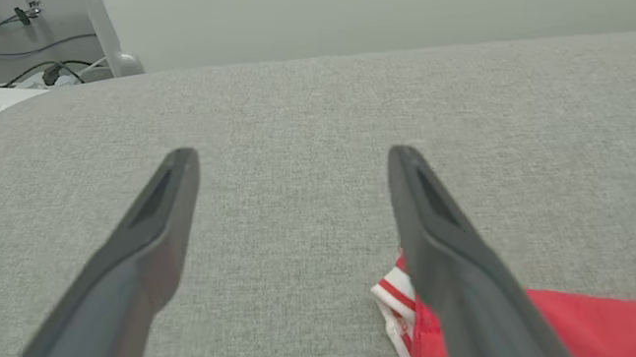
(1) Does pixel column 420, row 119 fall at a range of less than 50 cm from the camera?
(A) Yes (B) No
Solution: A
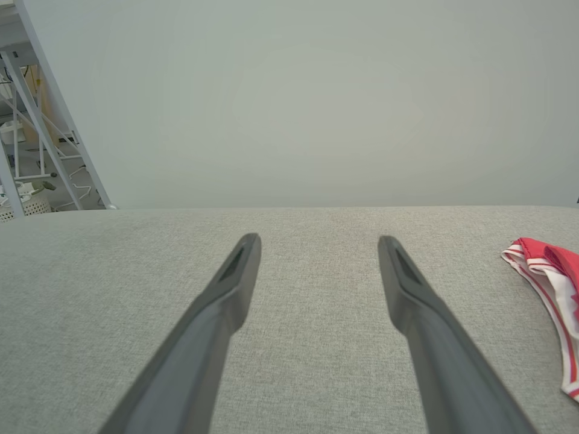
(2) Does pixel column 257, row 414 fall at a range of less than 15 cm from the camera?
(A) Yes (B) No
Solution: B
